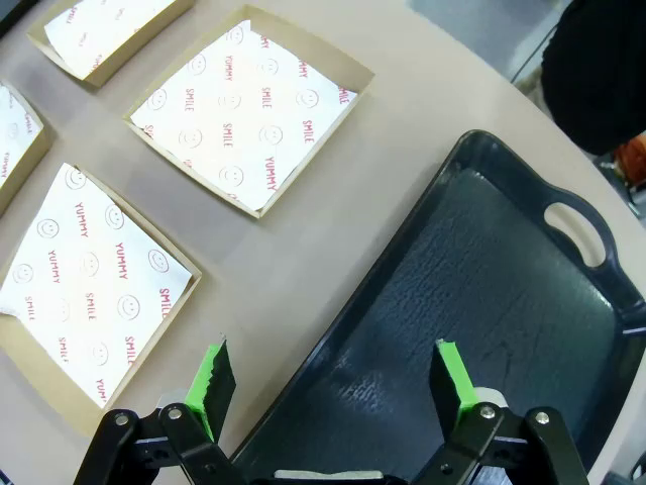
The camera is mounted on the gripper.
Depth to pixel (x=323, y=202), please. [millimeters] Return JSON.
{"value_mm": 264}
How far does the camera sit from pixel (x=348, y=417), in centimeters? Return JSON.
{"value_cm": 23.6}
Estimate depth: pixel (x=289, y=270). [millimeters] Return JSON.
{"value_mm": 253}
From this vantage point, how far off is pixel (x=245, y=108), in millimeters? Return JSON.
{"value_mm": 268}
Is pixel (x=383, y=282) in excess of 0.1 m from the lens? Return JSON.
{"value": true}
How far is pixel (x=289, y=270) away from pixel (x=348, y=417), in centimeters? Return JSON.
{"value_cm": 11.1}
